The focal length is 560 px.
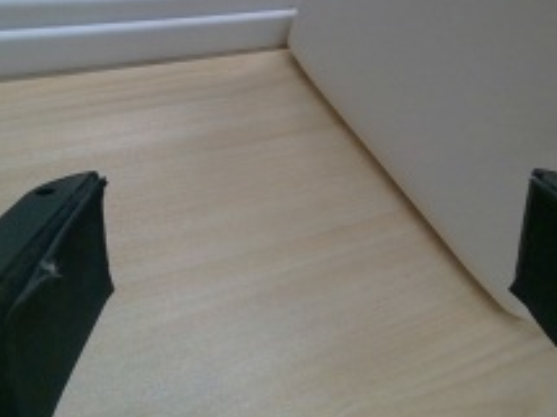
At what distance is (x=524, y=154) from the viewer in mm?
176

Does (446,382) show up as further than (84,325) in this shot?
Yes

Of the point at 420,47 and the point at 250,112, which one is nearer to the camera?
the point at 420,47

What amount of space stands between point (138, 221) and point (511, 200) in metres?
0.122

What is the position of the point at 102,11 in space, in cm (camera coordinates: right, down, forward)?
(-6.9, -7.7, 21.2)

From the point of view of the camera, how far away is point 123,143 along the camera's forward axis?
7.95 inches

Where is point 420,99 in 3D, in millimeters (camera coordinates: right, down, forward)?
(51, -39, 202)

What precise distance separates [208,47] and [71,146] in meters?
0.082

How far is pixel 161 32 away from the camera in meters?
0.227

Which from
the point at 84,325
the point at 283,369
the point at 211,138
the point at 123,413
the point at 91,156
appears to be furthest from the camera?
the point at 211,138

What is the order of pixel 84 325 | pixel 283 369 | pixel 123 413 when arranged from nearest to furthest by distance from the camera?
pixel 84 325
pixel 123 413
pixel 283 369

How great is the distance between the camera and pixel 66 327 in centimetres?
7.7

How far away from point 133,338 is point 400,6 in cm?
14.3

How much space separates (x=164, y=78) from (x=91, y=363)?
0.407ft

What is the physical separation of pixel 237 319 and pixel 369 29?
0.394ft

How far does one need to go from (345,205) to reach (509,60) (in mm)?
77

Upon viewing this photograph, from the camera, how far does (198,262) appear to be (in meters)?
0.180

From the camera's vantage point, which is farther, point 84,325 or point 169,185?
point 169,185

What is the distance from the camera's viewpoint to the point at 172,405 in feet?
0.497

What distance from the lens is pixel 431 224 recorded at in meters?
0.215

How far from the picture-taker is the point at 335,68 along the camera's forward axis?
0.235m

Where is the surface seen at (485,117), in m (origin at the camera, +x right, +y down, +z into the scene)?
(0.067, -0.030, 0.183)

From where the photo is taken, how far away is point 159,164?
20.1cm
